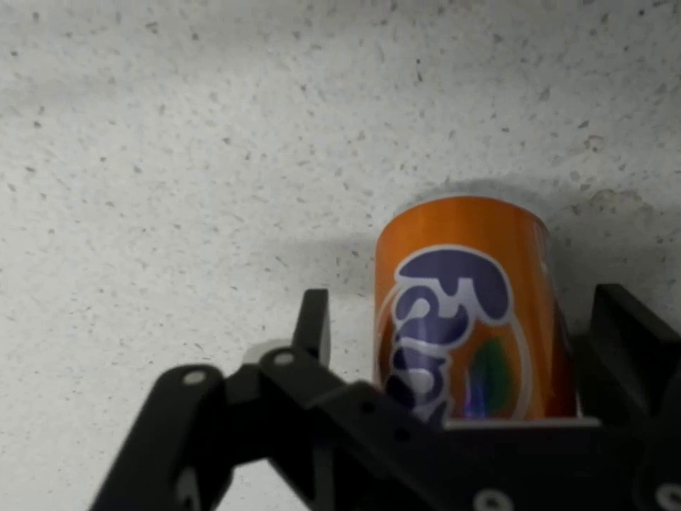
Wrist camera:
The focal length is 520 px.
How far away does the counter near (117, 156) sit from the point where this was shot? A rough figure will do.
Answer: around 18 centimeters
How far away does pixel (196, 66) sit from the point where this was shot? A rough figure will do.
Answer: around 16 centimeters
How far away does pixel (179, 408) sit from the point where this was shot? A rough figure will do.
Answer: around 10 centimeters
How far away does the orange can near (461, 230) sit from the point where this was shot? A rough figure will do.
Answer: around 15 centimeters
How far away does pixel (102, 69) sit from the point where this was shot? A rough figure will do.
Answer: around 16 centimeters
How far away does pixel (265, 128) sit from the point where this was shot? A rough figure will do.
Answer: around 17 centimeters
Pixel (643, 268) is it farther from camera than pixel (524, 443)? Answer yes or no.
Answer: yes
